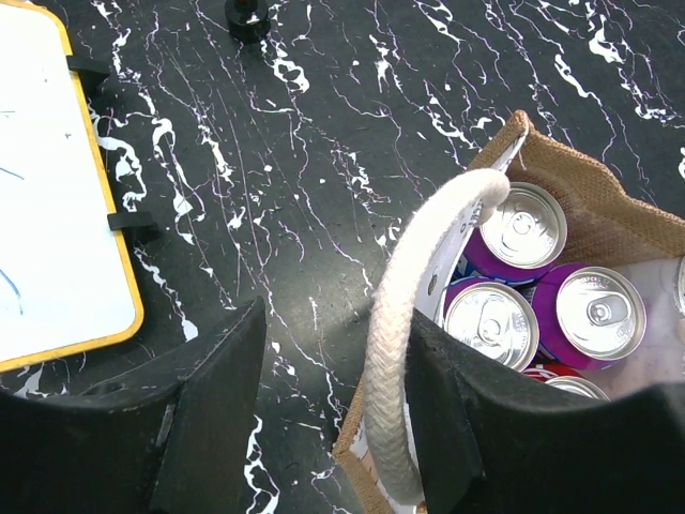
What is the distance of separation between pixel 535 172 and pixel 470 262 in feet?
0.207

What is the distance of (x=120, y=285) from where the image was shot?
30.2 centimetres

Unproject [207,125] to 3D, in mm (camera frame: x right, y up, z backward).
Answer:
(-113, 119, -371)

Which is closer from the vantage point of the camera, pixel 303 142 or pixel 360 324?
pixel 360 324

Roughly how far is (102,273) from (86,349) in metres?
0.054

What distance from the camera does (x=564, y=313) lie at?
0.237 meters

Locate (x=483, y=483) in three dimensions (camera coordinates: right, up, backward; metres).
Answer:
(0.027, -0.040, -0.074)

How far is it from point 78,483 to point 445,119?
39.6cm

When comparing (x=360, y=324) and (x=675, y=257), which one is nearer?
(x=675, y=257)

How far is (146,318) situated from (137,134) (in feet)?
0.531

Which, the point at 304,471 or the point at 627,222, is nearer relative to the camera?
the point at 627,222

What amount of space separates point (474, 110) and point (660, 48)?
0.709ft

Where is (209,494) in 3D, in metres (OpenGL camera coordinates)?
(-0.029, -0.054, -0.096)

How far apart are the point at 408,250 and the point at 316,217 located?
251mm

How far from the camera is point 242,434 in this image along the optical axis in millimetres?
123

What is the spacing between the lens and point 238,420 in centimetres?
11.9

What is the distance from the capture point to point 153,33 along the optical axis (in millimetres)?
389

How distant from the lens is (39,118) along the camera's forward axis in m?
0.316

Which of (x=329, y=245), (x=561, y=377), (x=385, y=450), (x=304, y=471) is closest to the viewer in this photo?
(x=385, y=450)

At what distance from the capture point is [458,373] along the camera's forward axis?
88 mm

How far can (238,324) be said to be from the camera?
123 millimetres

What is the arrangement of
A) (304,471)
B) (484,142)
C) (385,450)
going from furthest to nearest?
(484,142) → (304,471) → (385,450)

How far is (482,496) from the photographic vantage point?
7.5 centimetres
